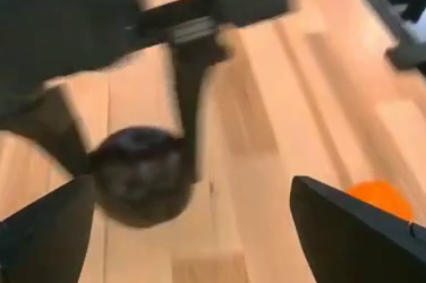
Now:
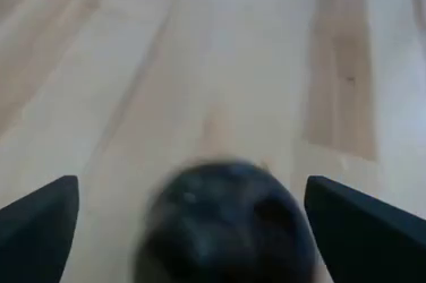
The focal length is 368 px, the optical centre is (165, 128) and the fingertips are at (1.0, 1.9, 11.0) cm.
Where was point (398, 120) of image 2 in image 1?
[284, 115]
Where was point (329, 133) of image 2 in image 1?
[242, 142]
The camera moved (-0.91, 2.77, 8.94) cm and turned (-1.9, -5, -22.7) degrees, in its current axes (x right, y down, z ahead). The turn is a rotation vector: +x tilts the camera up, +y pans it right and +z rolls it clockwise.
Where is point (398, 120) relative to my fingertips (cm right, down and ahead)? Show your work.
Same point in image 1: (284, 115)
Lens distortion: small
Corrected for the turn = (284, 115) rotated by (1.9, 5, 22.7) degrees = (318, 157)
Parallax in x = 318 - 398 = -80 px
Pixels from centre = 318 - 165 = 153 px
Depth = (focal length × move right - pixels from centre × move ahead) / parallax = (368 × (-0.91) - 153 × 8.94) / (-80) = (-334.88 - 1367.82) / (-80) = -1702.7 / (-80) = 21.3 cm
Right of the camera = (x - centre x) × depth / focal length = (398 - 165) × 21.3 / 368 = 13.5 cm
Down from the camera = (y - centre y) × depth / focal length = (120 - 128) × 21.3 / 368 = -0.5 cm
From the fingertips = (right, down, depth) - fingertips = (13.5, -0.5, 21.3) - (1.0, 1.9, 11.0) = (12.5, -2.4, 10.3) cm
Between the fingers? no
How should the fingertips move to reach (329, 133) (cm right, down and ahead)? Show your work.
Same point in image 1: (242, 142)
Lens distortion: small
Corrected for the turn = (242, 142) rotated by (1.9, 5, 22.7) degrees = (266, 166)
Parallax in x = 266 - 329 = -63 px
Pixels from centre = 266 - 165 = 101 px
Depth = (focal length × move right - pixels from centre × move ahead) / parallax = (368 × (-0.91) - 101 × 8.94) / (-63) = (-334.88 - 902.94) / (-63) = -1237.82 / (-63) = 19.6 cm
Right of the camera = (x - centre x) × depth / focal length = (329 - 165) × 19.6 / 368 = 8.7 cm
Down from the camera = (y - centre y) × depth / focal length = (133 - 128) × 19.6 / 368 = 0.3 cm
From the fingertips = (right, down, depth) - fingertips = (8.7, 0.3, 19.6) - (1.0, 1.9, 11.0) = (7.7, -1.6, 8.6) cm
Between the fingers? no
